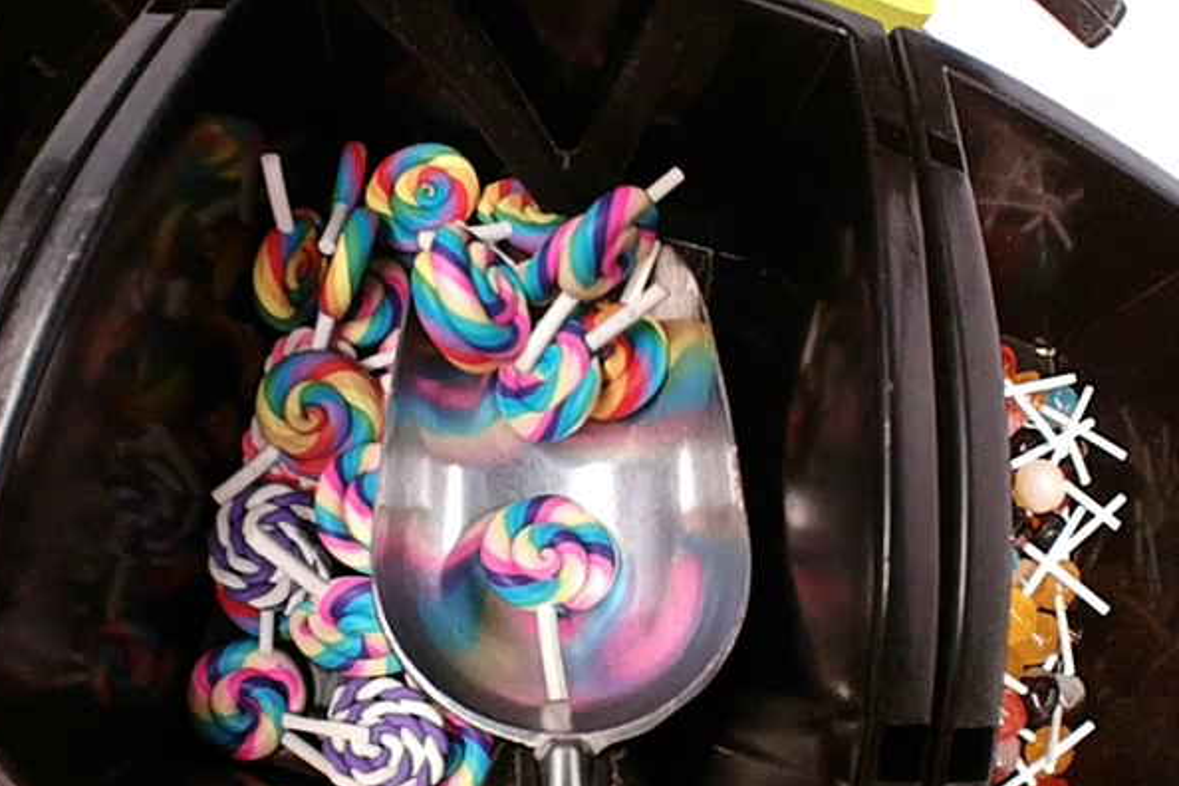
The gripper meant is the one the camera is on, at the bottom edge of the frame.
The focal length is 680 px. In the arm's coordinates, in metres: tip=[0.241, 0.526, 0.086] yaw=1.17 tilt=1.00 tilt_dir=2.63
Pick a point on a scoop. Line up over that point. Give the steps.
Scoop: pixel (655, 475)
Where the gripper would land: (565, 767)
Gap right in the picture ≈ 0.014 m
Gap up in the picture ≈ 0.045 m
Picture right, in the arm's axes = (cos(yaw), sin(yaw)) = (cos(1.17), sin(1.17)) = (0.390, 0.921)
Picture up, in the arm's axes = (-sin(yaw), cos(yaw)) = (-0.921, 0.390)
Move = gap right × picture right + gap up × picture up = 0.014 × (0.390, 0.921) + 0.045 × (-0.921, 0.390) = (-0.036, 0.030) m
New position = tip + move = (0.241, 0.526) + (-0.036, 0.030) = (0.205, 0.556) m
Distance to move = √((-0.036)² + 0.030²) = 0.047 m
Lined up before the move (within 0.02 m)? 0.047 ≥ 0.02, so no
